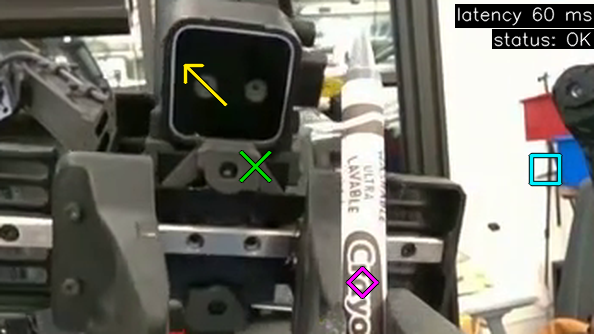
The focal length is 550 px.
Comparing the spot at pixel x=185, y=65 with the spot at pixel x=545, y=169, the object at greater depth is the spot at pixel x=545, y=169.
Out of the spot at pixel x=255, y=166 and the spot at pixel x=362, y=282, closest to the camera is the spot at pixel x=362, y=282.
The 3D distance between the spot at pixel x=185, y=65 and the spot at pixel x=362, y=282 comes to 5.1 in.
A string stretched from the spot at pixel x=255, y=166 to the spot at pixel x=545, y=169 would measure 118.0 in.
